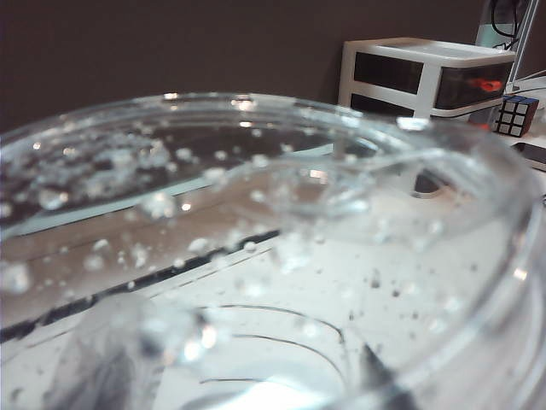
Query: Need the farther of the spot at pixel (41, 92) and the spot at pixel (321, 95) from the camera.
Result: the spot at pixel (321, 95)
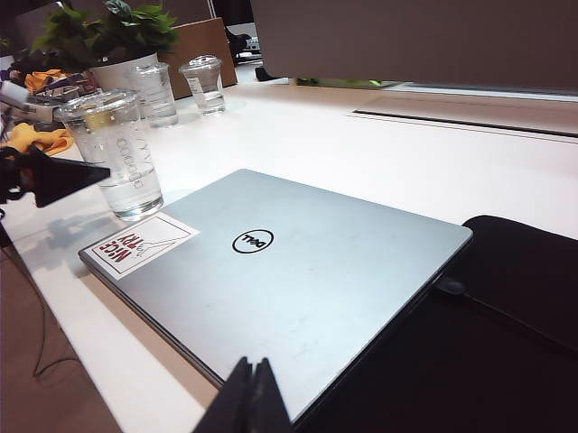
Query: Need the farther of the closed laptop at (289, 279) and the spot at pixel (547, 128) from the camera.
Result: the spot at pixel (547, 128)
